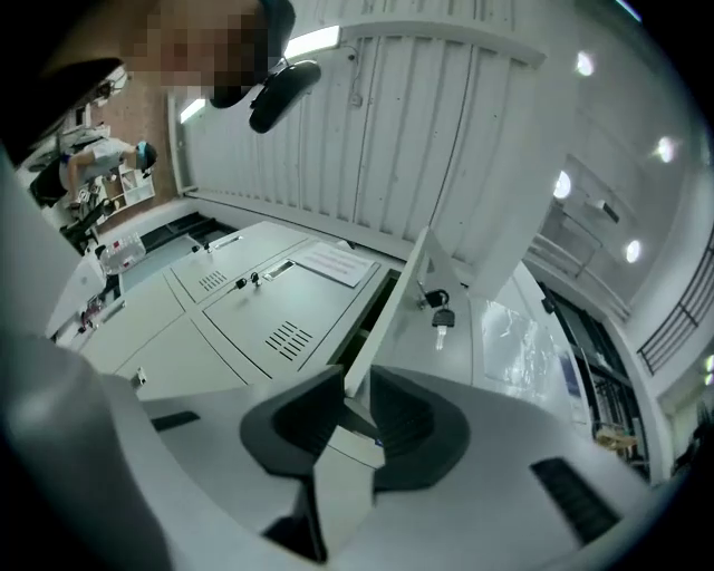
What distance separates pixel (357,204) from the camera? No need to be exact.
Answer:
60 inches
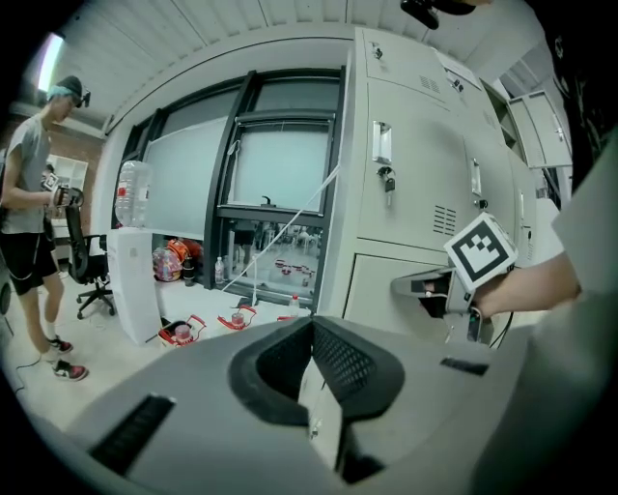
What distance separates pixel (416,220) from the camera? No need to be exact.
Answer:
10 inches
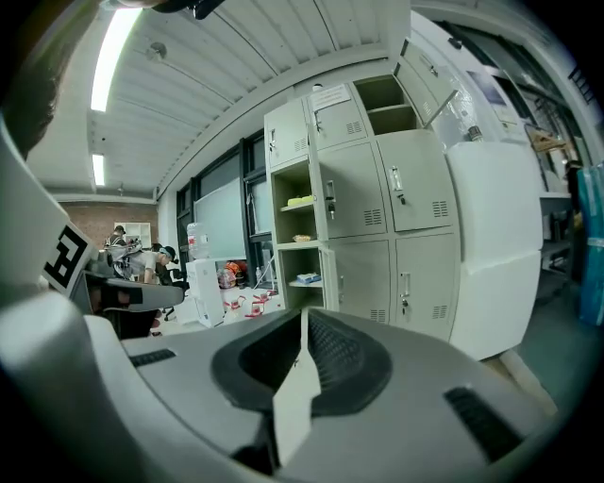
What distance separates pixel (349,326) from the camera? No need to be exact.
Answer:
3 inches
